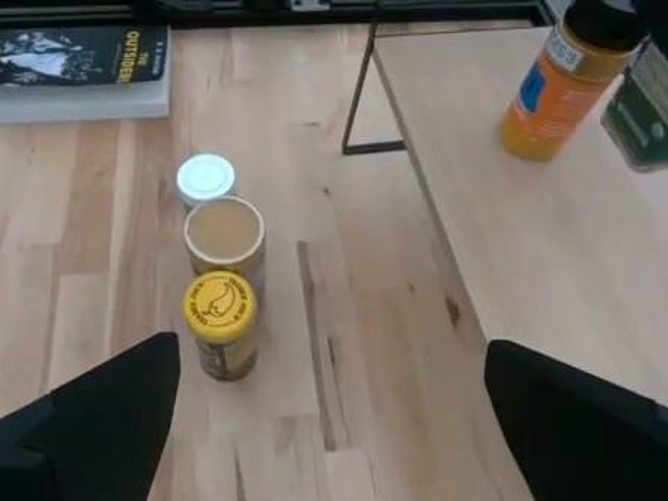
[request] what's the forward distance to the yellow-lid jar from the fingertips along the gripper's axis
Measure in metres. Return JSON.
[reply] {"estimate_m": 0.204}
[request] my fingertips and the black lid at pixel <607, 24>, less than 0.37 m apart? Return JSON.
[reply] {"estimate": true}
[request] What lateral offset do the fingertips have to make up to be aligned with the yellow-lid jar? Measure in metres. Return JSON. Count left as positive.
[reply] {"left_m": 0.059}
